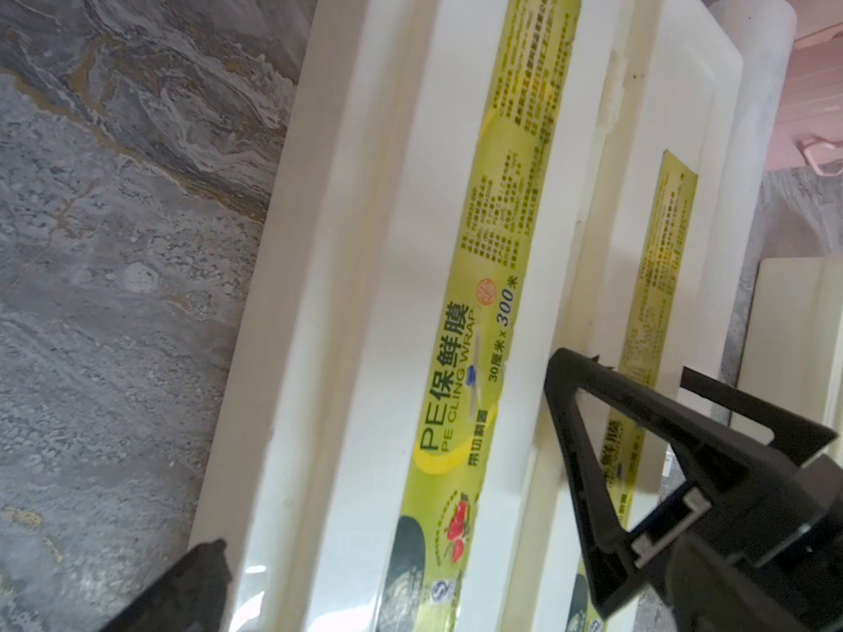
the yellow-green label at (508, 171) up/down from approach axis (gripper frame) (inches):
up 2.2
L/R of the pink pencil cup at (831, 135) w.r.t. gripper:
right
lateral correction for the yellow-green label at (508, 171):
right
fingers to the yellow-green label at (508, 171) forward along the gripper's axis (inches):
3.3
